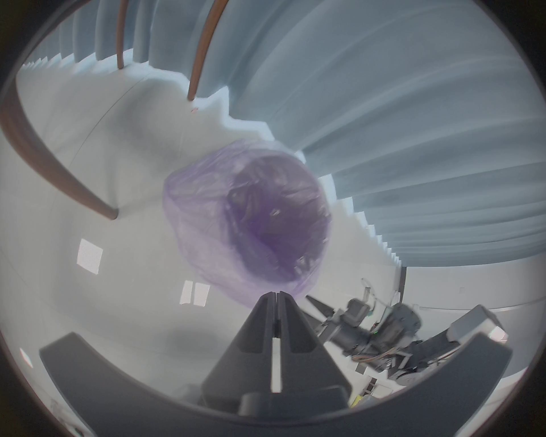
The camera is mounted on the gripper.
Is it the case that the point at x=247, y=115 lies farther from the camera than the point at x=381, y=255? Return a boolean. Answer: false
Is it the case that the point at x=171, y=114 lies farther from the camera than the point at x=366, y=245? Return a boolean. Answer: false
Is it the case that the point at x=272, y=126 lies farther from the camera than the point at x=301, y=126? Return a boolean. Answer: true
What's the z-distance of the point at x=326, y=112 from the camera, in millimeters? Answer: 301
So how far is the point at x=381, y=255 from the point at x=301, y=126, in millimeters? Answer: 1286
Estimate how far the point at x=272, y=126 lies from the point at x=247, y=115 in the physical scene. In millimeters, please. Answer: 98
